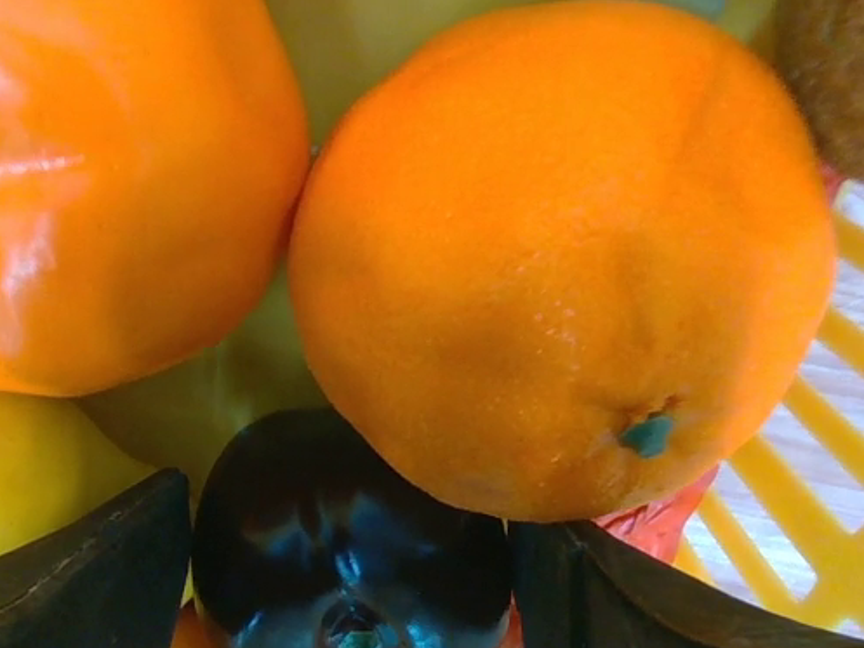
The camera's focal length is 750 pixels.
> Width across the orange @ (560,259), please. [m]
0.068 meters
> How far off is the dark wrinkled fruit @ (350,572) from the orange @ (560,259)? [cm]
6.6 centimeters
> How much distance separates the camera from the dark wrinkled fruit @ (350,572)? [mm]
123 millimeters
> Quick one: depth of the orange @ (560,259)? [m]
0.081 meters
